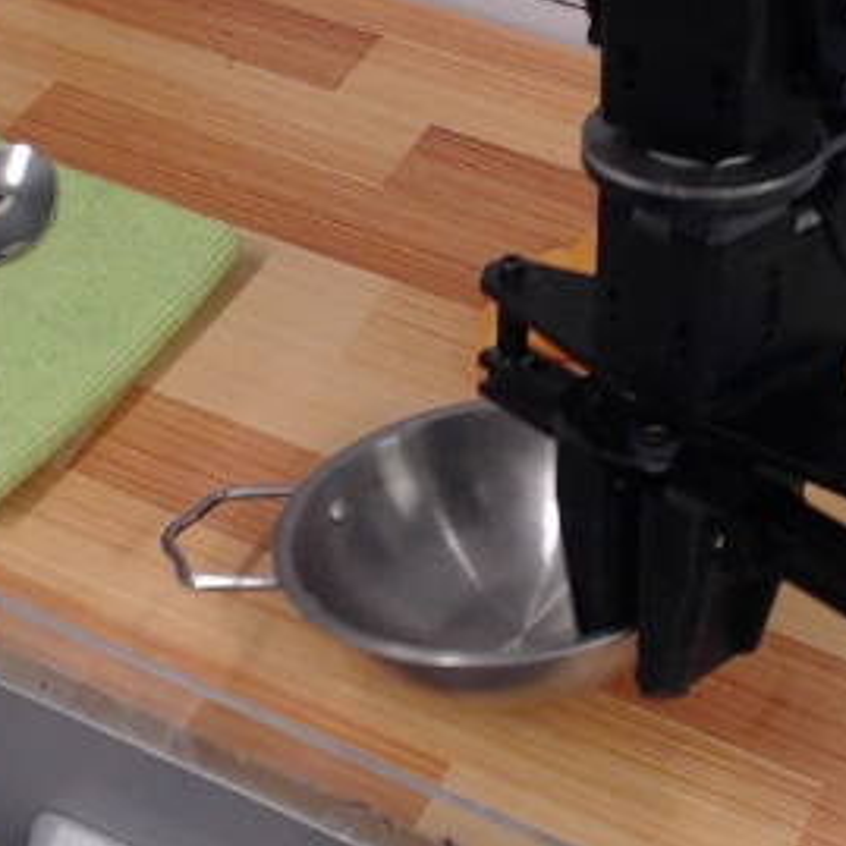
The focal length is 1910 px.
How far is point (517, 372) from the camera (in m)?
0.369
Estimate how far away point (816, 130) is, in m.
0.313
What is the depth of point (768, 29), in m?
0.289
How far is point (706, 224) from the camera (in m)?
0.304
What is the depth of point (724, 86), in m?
0.294
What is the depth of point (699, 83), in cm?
29.6
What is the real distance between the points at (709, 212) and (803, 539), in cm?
6.2
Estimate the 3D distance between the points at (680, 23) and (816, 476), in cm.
7.7
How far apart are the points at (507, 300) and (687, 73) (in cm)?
7.6
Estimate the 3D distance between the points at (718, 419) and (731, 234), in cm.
3.4
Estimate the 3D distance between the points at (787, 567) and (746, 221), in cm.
6.3
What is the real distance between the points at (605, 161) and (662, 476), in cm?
6.9
